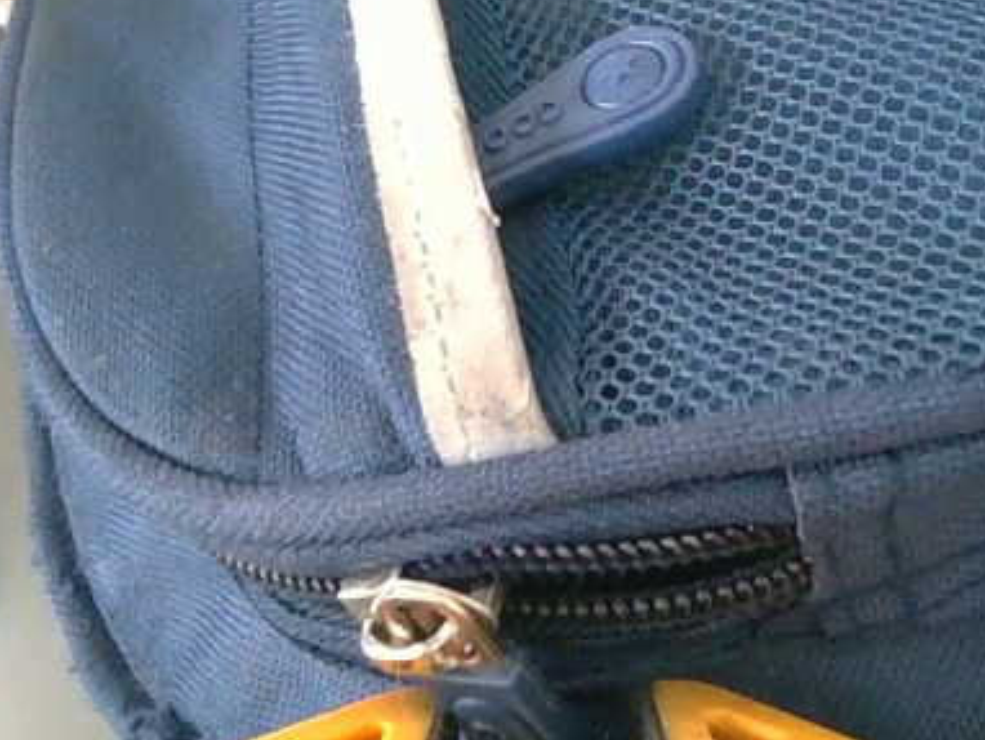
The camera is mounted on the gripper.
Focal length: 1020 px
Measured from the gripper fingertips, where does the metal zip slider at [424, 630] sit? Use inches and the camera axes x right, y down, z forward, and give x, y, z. (-0.4, -0.4, -0.2)
